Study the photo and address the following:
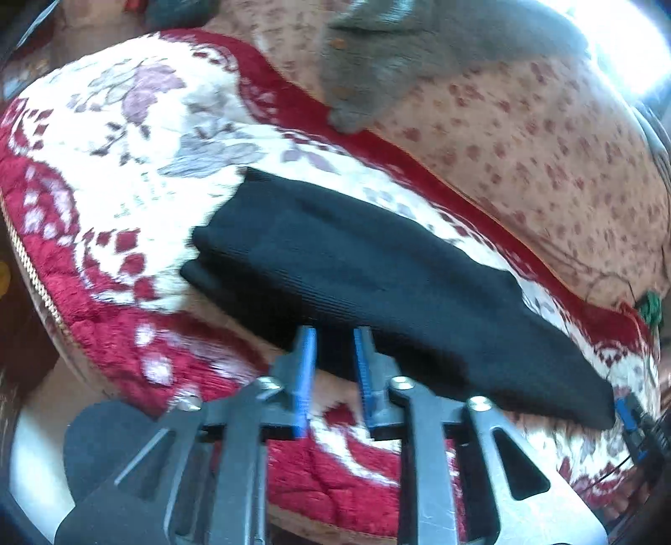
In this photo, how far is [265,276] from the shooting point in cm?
14.0

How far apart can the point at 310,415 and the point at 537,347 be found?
23.0cm

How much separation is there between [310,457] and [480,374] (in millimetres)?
136

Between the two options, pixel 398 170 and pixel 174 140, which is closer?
pixel 174 140

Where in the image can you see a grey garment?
[399, 55]

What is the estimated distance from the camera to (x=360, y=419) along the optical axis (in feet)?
0.499

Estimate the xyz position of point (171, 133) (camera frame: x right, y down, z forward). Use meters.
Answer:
(-0.210, -0.184, 0.252)

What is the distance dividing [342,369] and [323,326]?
0.037 metres

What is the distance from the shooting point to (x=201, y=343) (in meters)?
0.144

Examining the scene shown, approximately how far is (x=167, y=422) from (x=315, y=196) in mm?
179

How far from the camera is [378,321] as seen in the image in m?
0.147

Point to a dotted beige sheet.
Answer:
[545,147]

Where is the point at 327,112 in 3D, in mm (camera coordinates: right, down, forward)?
(-9, -292, 400)

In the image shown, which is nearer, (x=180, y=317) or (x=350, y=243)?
(x=180, y=317)

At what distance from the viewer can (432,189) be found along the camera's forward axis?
1.299 feet

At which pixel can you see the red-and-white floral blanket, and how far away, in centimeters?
(126, 168), 21.0 centimeters

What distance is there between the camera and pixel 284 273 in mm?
144

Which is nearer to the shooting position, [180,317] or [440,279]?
[180,317]

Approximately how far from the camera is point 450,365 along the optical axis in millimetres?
154

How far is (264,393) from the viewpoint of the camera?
0.243 feet
